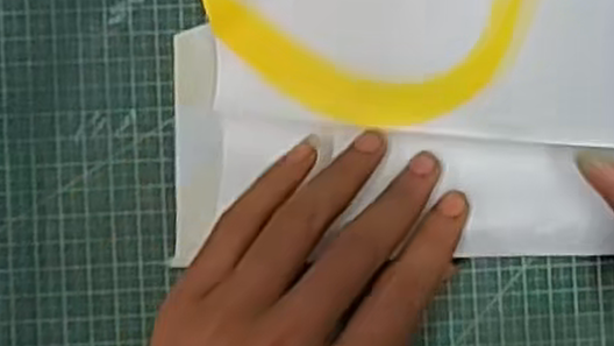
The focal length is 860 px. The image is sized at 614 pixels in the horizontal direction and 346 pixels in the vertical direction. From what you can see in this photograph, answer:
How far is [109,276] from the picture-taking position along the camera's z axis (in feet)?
1.17

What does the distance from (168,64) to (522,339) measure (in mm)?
177

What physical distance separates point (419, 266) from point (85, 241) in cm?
13.5

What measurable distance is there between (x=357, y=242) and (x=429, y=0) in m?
0.09

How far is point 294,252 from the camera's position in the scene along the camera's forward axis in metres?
0.29

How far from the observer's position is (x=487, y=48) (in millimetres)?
283

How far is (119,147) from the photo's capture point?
1.154 ft

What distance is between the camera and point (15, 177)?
356 mm

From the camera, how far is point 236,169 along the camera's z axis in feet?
1.13

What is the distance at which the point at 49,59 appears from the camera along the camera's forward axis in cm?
35.1

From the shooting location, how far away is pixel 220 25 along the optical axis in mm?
317

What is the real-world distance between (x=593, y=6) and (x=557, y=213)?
8.6 cm

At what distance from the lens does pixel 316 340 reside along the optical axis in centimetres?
28.1

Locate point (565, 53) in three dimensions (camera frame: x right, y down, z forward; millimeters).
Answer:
(86, -39, 274)

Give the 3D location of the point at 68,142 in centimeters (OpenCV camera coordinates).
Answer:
(-9.2, -1.3, 35.4)

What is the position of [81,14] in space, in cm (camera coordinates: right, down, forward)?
(-8.8, -6.3, 34.9)
